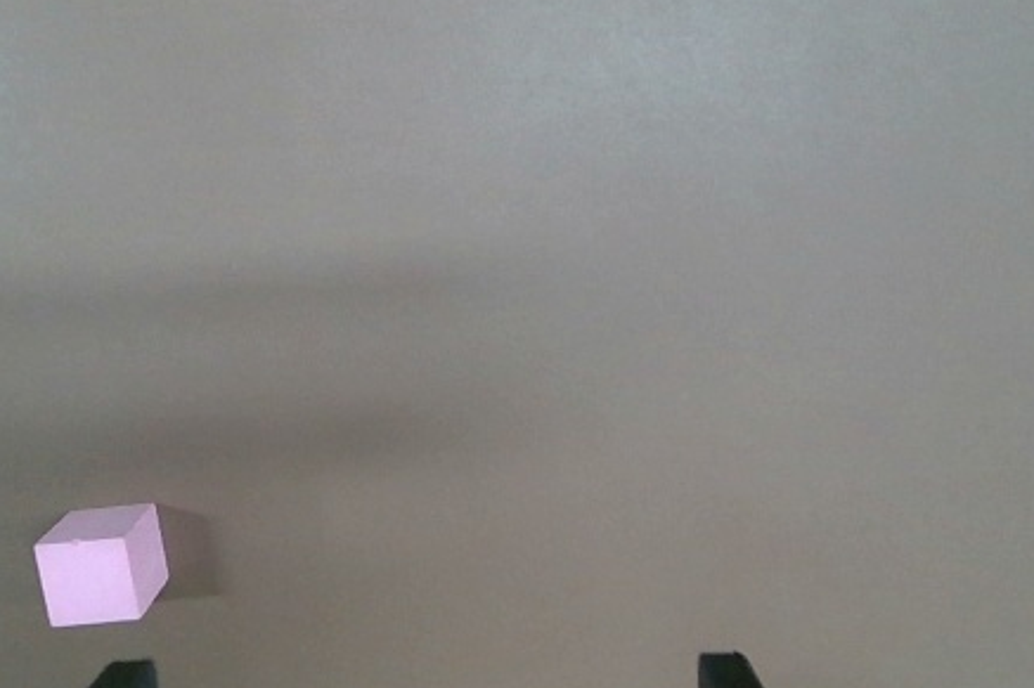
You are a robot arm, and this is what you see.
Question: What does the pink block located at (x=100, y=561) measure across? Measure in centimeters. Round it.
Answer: around 8 cm

